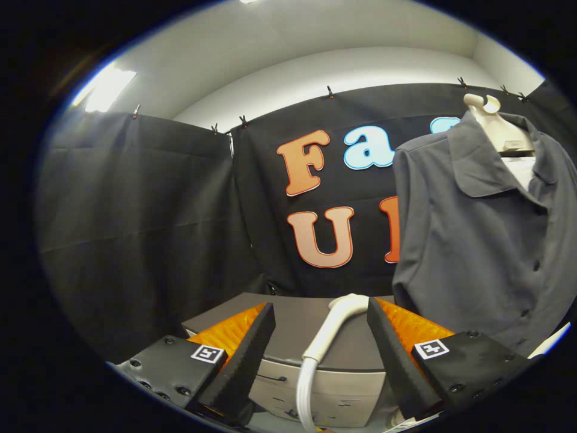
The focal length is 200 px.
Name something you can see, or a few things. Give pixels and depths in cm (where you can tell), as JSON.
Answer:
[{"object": "grey shirt", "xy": [490, 234]}, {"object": "white steamer handle", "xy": [330, 328], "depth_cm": 33.0}, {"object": "grey box", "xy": [321, 361], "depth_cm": 25.4}, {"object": "hanger", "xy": [493, 120]}]

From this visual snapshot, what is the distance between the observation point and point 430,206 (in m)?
0.206

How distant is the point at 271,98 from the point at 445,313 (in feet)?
5.477

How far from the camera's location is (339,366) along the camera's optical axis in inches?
8.92

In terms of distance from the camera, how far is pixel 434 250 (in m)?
0.189

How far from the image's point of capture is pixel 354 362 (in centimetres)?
22.7

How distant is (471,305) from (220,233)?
98.7 cm

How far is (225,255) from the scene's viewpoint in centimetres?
92.9

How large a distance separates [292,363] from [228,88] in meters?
2.511

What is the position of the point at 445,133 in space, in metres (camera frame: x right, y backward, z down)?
(0.233, -0.206, -0.154)

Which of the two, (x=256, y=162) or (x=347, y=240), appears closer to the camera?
(x=347, y=240)

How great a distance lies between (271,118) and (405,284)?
3.925 ft

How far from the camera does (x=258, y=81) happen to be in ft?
4.677

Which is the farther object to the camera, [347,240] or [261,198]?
[261,198]

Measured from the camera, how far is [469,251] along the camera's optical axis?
6.53 inches

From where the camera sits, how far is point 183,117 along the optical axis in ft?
6.743

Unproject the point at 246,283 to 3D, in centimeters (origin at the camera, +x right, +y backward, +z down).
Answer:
(-23.9, -98.9, 40.6)

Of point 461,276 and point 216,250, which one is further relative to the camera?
point 216,250
